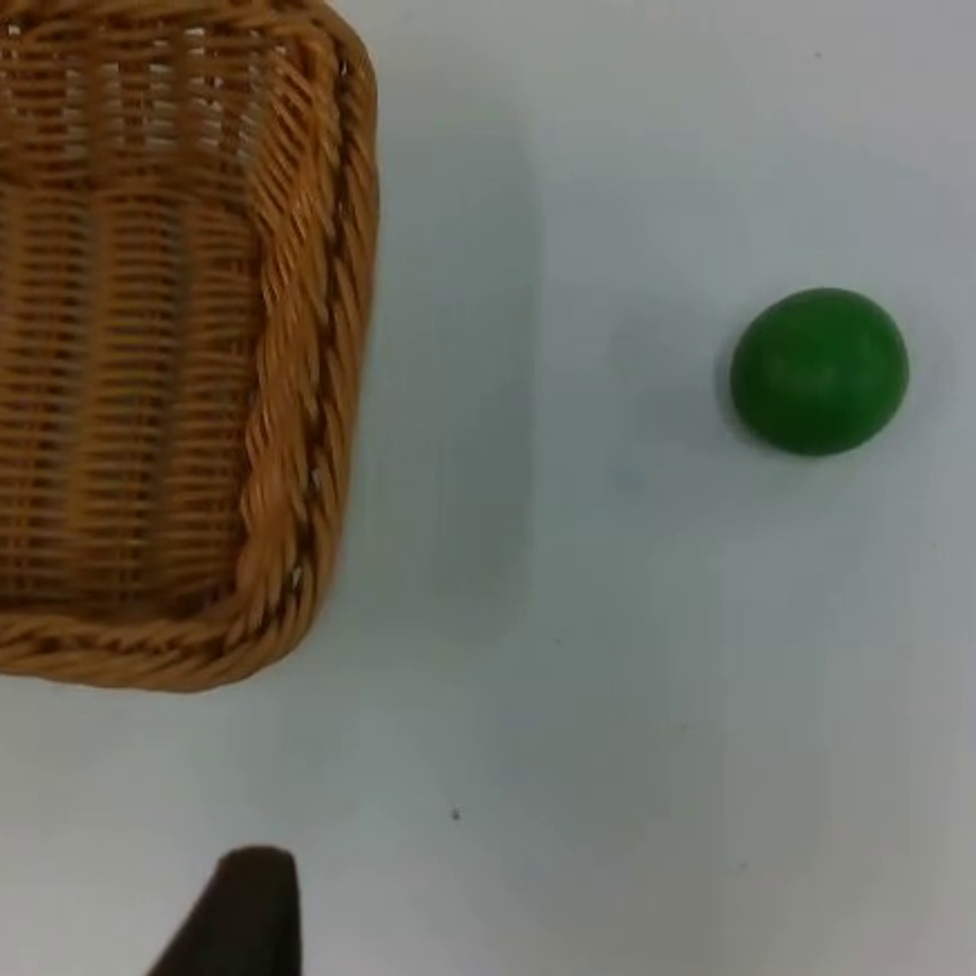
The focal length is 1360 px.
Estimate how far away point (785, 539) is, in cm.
36.9
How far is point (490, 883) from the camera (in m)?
0.345
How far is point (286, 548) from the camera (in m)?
0.307
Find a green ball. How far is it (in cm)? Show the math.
Location: (823, 371)
Opposite edges: (819, 289), (819, 456)
Apparent span = 456 - 289 = 167 px
Physical span ~ 4.3 cm
Distance from the camera = focal length * physical span / apparent span = 1360 * 4.3 / 167 = 35.0 cm
